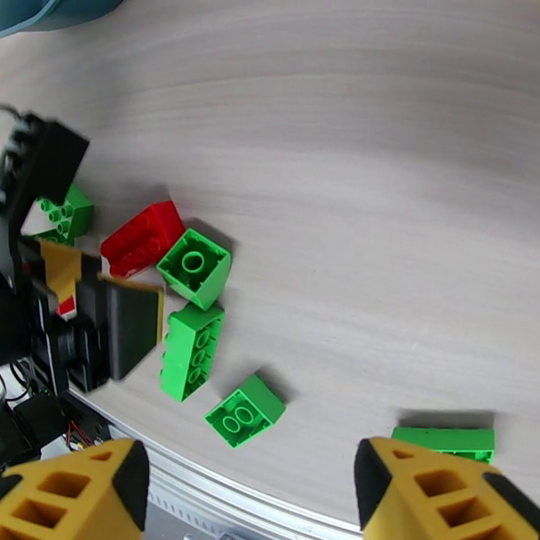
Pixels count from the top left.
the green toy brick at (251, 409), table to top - 0.9 inches
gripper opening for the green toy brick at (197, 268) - 1.5 inches
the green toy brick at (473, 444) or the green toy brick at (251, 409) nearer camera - the green toy brick at (473, 444)
